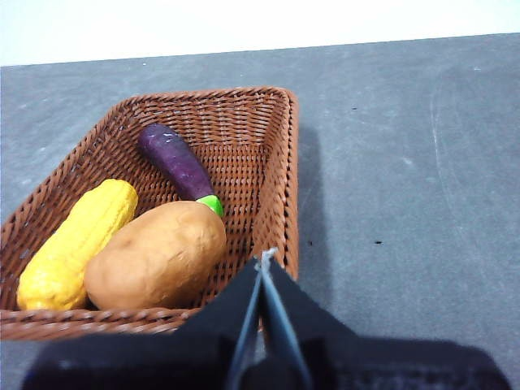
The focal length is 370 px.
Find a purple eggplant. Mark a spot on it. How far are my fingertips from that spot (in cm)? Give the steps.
Where the fingertips would meet: at (266, 264), depth ≈ 13.4 cm
Purple eggplant: at (175, 161), depth ≈ 31.4 cm
Forward = object depth - fingertip depth = 31.4 - 13.4 = 18.0 cm
Right of the fingertips ≈ -7.8 cm
Down from the fingertips ≈ -5.4 cm
Distance = √(forward² + right² + down²) = √(18.0² + (-7.8)² + (-5.4)²) = 20.3 cm
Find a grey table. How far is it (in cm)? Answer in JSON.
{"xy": [406, 162], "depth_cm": 36.8}
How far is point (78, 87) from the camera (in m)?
0.63
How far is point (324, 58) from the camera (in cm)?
63.9
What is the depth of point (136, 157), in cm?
37.5
